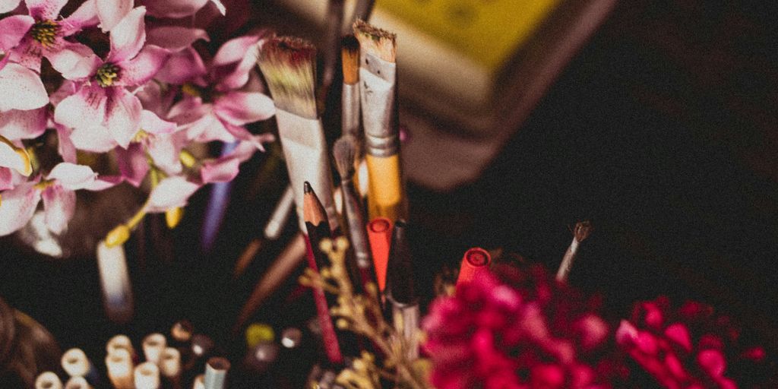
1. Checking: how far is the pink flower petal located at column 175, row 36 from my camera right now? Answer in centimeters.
39.6
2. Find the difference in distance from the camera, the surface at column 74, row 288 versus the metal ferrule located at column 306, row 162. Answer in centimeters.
9.1
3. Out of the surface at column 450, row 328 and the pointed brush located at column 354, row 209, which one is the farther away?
pointed brush located at column 354, row 209
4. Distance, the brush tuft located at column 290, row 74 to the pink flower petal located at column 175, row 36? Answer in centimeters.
5.3
